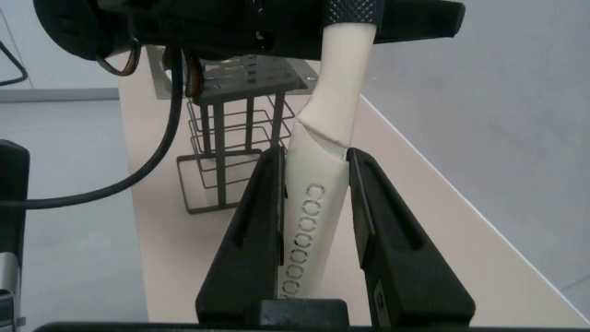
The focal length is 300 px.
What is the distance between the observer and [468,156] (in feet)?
1.98

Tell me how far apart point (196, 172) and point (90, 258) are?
913 millimetres

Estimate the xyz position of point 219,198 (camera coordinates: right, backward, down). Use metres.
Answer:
(-0.116, -0.470, 0.052)

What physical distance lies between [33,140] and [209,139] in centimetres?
148.2

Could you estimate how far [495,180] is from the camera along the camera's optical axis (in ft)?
1.86

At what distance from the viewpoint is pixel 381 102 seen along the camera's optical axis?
0.77 meters

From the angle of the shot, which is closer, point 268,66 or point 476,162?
point 268,66

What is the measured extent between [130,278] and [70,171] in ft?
2.16

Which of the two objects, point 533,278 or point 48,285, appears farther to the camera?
point 48,285

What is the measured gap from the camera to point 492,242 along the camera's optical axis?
565 millimetres

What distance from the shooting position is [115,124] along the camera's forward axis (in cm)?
165.2

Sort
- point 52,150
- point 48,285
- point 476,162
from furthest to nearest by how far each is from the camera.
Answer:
point 52,150 → point 48,285 → point 476,162

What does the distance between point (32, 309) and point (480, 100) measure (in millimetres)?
1415

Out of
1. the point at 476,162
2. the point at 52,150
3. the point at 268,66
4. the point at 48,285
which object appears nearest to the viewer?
the point at 268,66

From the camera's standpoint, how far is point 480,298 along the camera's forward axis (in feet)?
1.58

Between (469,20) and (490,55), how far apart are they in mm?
80

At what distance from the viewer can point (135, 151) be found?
51.7cm

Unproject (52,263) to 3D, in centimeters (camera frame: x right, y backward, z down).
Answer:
(-88.6, -109.8, 35.8)

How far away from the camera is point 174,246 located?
0.42m

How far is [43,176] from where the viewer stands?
1.36 metres

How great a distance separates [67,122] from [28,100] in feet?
1.06

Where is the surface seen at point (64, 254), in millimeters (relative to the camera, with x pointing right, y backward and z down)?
(-861, -1127, 333)

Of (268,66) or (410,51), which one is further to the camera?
(410,51)
